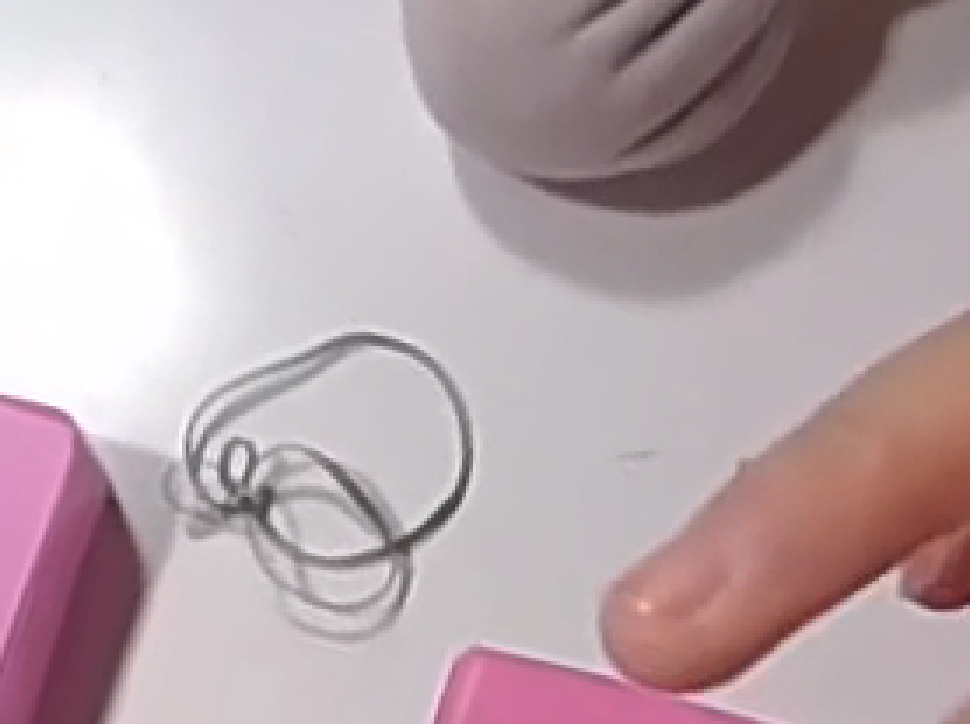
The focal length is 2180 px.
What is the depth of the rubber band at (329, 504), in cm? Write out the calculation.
Edges: (440, 360), (266, 578)
Physical size ~ 3.5 cm
Size in pixels = sqrt((440 - 266)**2 + (578 - 360)**2) = 279 px
Depth = focal length * physical size / size in pixels = 2180 * 3.5 / 279 = 27.3 cm
